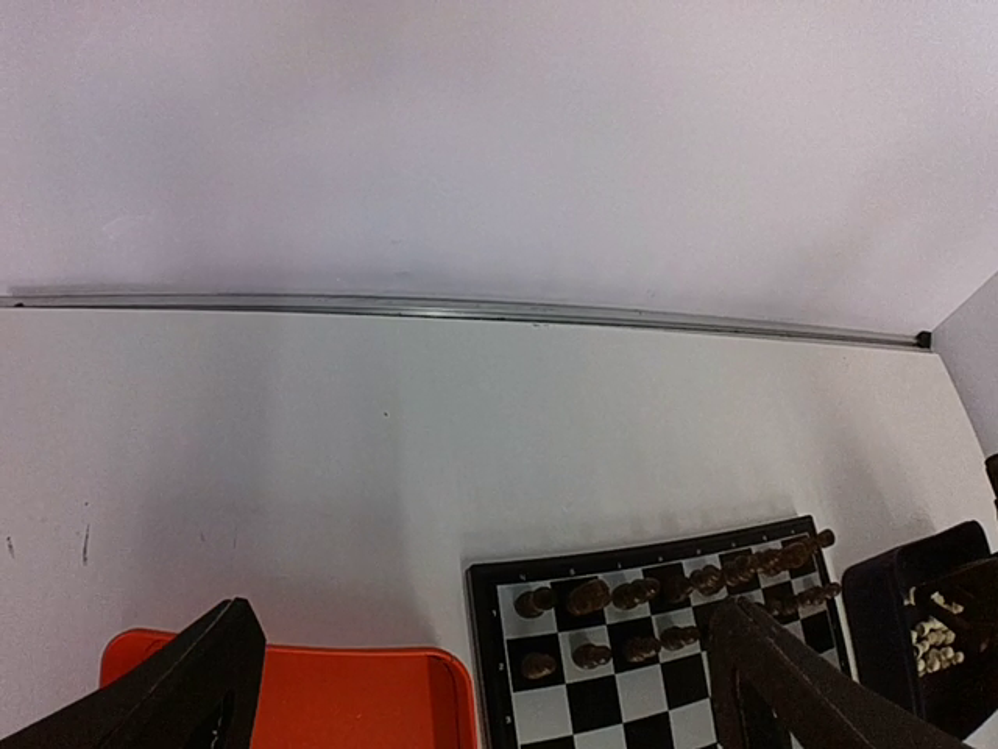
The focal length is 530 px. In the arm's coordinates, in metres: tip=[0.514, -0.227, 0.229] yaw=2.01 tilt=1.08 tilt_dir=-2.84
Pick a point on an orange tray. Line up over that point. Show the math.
Orange tray: at (407, 698)
Going straight down, the gripper lands at: (388, 675)
Error right in the image ≈ 0.011 m
Error up in the image ≈ -0.012 m
Image right, in the arm's axes = (cos(yaw), sin(yaw)) = (cos(2.01), sin(2.01)) = (-0.425, 0.905)
Image up, in the arm's axes = (-sin(yaw), cos(yaw)) = (-0.905, -0.425)
Move = error right × image right + error up × image up = 0.011 × (-0.425, 0.905) + (-0.012) × (-0.905, -0.425) = (0.006, 0.015) m
Goal = tip + move = (0.514, -0.227) + (0.006, 0.015) = (0.520, -0.212) m
Distance to move = √(0.006² + 0.015²) = 0.016 m
Lined up before the move (within 0.02 m)? 0.016 < 0.02, so yes
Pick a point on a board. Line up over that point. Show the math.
Board: at (615, 706)
Going straight down, the gripper lands at: (388, 675)
Error right in the image ≈ 0.130 m
Error up in the image ≈ -0.019 m
Image right, in the arm's axes = (cos(yaw), sin(yaw)) = (cos(2.01), sin(2.01)) = (-0.425, 0.905)
Image up, in the arm's axes = (-sin(yaw), cos(yaw)) = (-0.905, -0.425)
Move = error right × image right + error up × image up = 0.130 × (-0.425, 0.905) + (-0.019) × (-0.905, -0.425) = (-0.038, 0.126) m
Goal = tip + move = (0.514, -0.227) + (-0.038, 0.126) = (0.476, -0.101) m
Distance to move = √((-0.038)² + 0.126²) = 0.132 m
Lined up before the move (within 0.02 m)? 0.132 ≥ 0.02, so no
